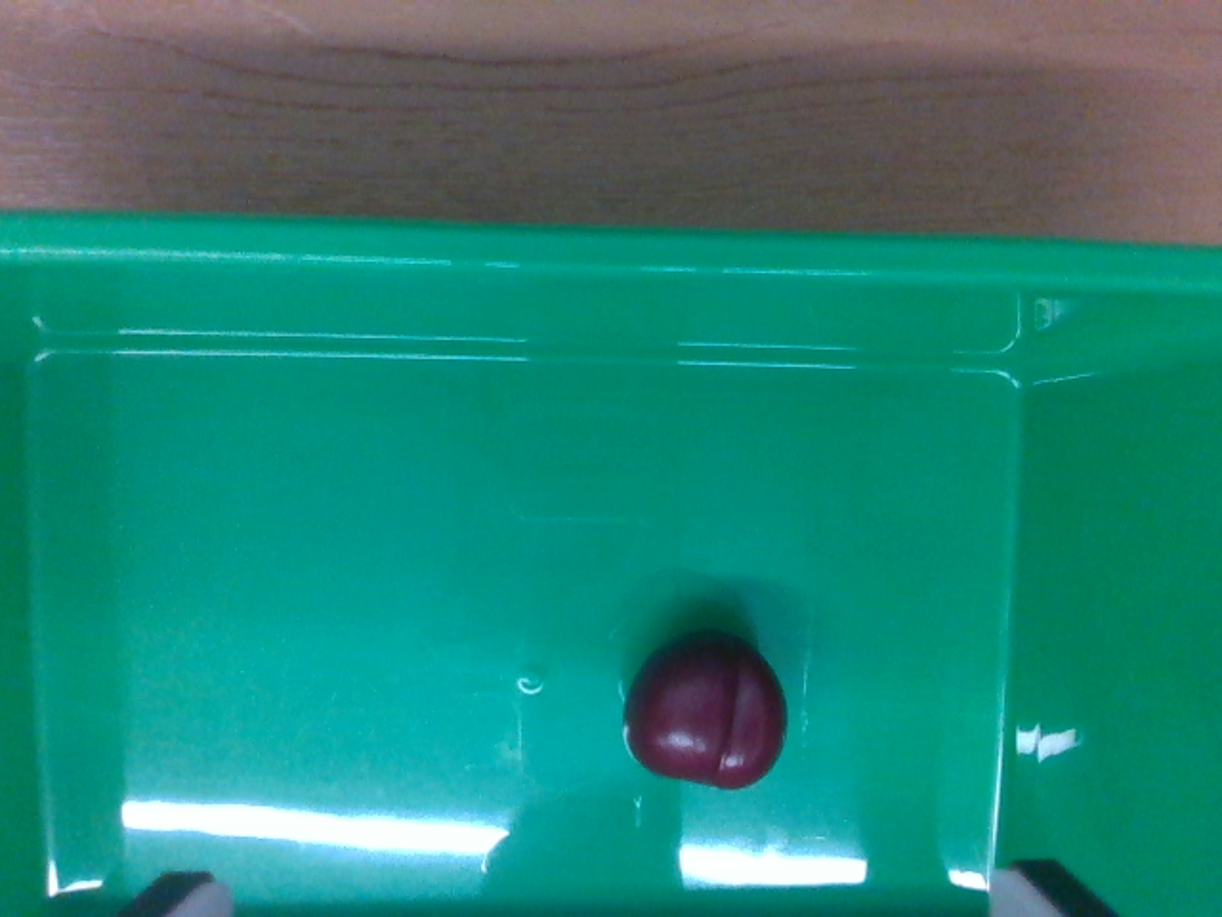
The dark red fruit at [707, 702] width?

2.0 inches

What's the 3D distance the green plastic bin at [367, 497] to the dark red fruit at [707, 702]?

5.4 inches

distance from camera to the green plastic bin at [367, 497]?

16.0 inches

